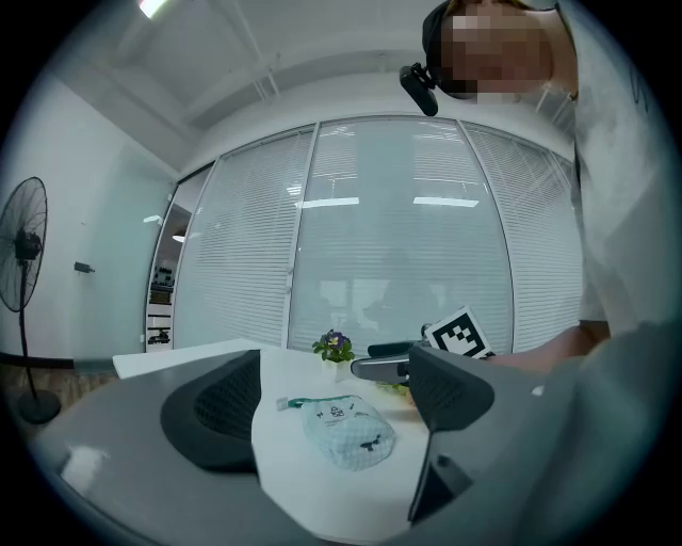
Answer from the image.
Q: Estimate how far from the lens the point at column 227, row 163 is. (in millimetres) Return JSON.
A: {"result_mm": 1137}
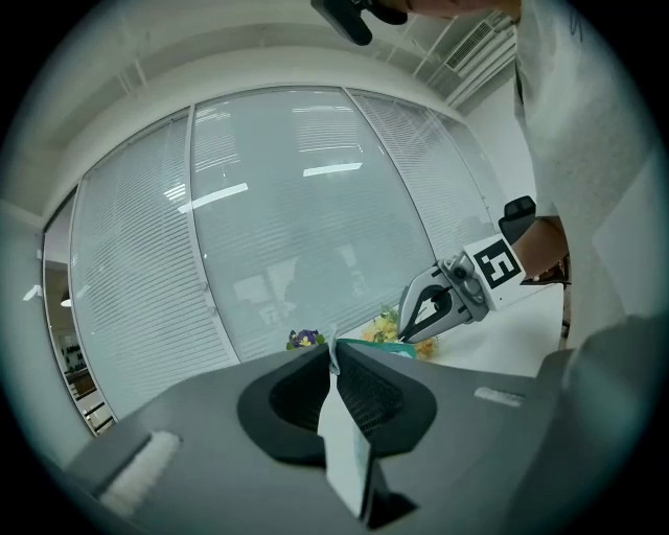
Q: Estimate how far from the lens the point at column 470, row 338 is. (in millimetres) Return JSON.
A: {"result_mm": 287}
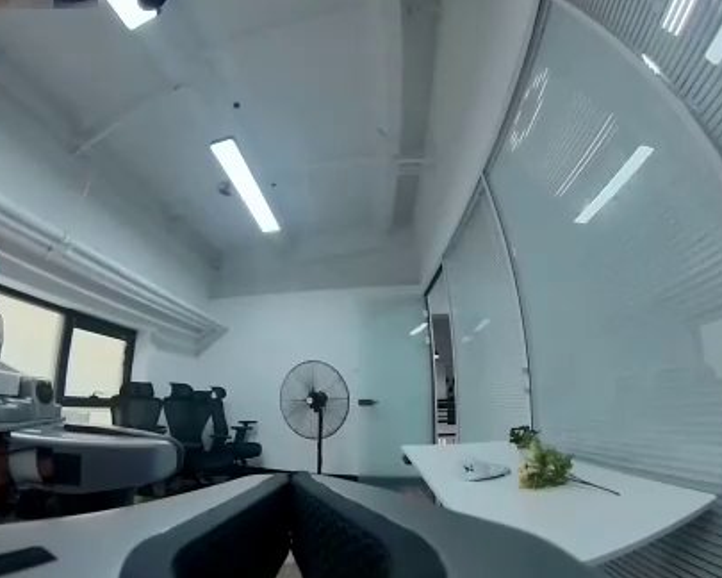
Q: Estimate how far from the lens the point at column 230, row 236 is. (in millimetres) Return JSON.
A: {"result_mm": 3557}
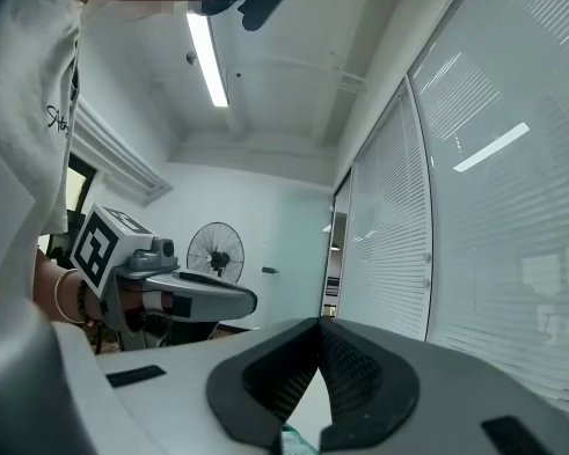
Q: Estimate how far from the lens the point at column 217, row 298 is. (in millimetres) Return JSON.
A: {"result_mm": 142}
